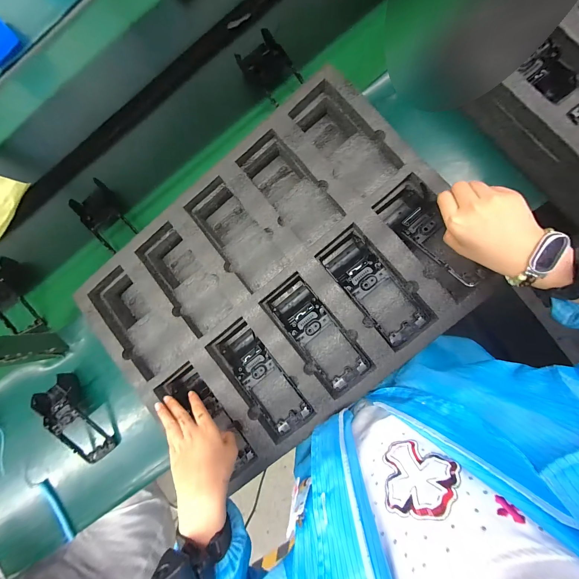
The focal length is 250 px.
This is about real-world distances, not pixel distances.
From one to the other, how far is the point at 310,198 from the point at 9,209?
1.265 feet

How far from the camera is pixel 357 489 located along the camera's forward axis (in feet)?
0.754

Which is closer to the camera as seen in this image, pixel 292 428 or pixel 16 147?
pixel 292 428

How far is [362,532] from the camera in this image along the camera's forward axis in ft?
0.636

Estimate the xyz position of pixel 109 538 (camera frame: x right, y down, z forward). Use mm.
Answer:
(-464, 644, 658)

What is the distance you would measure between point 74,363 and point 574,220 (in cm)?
94.6

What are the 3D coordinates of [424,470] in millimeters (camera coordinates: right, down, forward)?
(118, 158, 223)

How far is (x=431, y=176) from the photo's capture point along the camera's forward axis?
1.260ft

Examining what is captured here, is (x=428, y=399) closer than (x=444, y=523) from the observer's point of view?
No

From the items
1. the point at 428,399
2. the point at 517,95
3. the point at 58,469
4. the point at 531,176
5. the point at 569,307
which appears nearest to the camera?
the point at 428,399

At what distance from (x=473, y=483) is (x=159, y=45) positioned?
3.455 ft

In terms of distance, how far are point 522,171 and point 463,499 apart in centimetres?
49.1

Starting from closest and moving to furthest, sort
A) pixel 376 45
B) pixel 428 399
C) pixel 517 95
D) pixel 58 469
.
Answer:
pixel 428 399, pixel 517 95, pixel 376 45, pixel 58 469

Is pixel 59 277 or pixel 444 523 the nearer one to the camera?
pixel 444 523

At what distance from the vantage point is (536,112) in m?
0.364

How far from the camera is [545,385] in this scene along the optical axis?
9.24 inches

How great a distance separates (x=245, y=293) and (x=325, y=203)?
0.199 meters

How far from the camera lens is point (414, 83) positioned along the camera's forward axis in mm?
447

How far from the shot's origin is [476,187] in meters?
0.316

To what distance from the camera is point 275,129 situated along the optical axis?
41.9 centimetres

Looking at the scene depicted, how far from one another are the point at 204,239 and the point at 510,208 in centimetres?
41.3

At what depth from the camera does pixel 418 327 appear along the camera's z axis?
389mm

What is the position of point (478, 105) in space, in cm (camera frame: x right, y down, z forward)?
(30.7, -30.0, 41.4)
